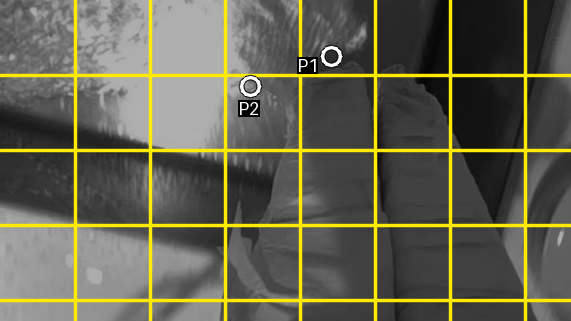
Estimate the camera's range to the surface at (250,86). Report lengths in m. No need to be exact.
0.55 m

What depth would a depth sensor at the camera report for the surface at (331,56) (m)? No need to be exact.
0.55 m

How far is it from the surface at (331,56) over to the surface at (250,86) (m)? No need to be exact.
0.08 m

